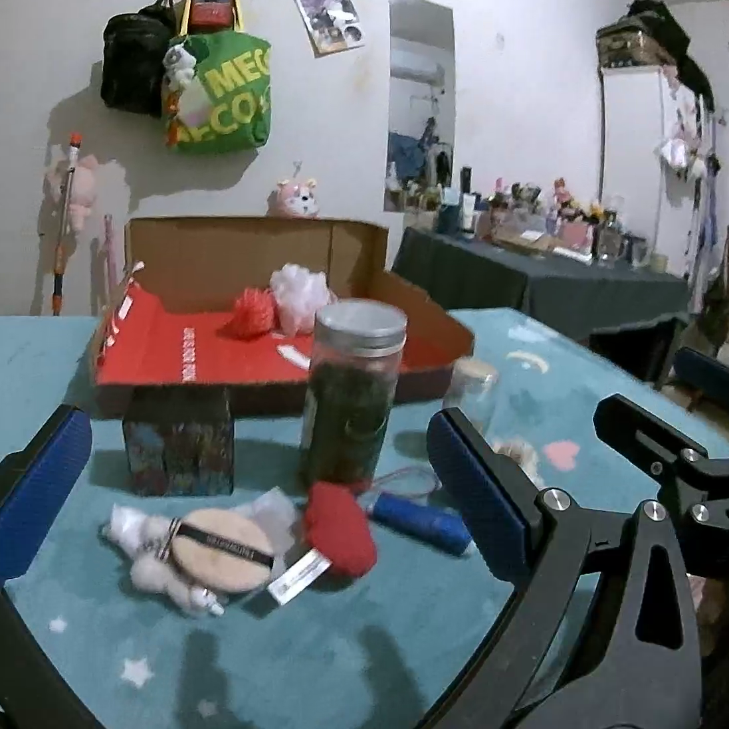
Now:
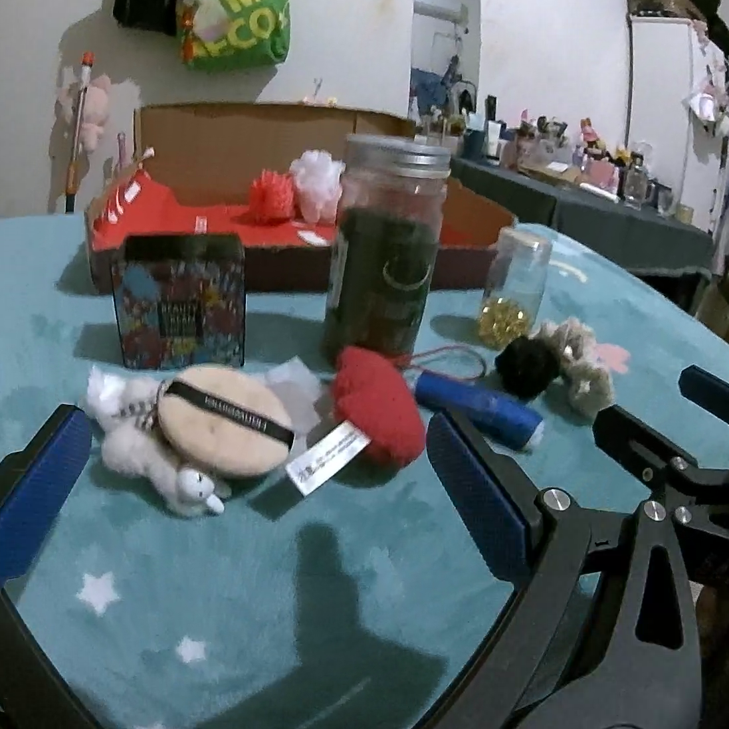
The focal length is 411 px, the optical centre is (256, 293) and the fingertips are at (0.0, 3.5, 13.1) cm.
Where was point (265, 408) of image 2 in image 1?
[252, 540]
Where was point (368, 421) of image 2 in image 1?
[330, 549]
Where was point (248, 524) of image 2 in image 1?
[241, 622]
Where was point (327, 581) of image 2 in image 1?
[300, 659]
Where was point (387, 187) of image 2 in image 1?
[349, 364]
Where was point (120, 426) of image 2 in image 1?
[143, 557]
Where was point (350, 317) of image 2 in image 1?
[319, 454]
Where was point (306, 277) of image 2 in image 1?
[284, 403]
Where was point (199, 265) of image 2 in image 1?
[196, 425]
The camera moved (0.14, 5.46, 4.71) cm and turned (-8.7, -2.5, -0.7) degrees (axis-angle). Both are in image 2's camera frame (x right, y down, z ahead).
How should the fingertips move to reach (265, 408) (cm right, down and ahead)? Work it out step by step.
Match in image 1: (252, 540)
Lens distortion: too large to triangulate
Estimated depth: about 16.1 cm
Right of the camera = (x - centre x) * depth / focal length = (265 - 256) * 16.1 / 411 = 0.4 cm
Down from the camera = (y - centre y) * depth / focal length = (408 - 293) * 16.1 / 411 = 4.5 cm
Offset = (right, down, depth) - fingertips = (0.4, 4.5, 16.1) - (0.0, 3.5, 13.1) = (0.4, 1.0, 3.0) cm
If I closed now, would that point be between the fingertips? no
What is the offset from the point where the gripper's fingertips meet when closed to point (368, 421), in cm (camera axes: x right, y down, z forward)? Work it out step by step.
Match in image 1: (330, 549)
Lens distortion: too large to triangulate
Estimated depth: about 15.1 cm
Right of the camera: about 4.4 cm
Down from the camera: about 5.0 cm
Offset = (right, down, depth) - fingertips = (4.4, 5.0, 15.1) - (0.0, 3.5, 13.1) = (4.4, 1.5, 2.0) cm
If I closed now, would that point be between the fingertips? no
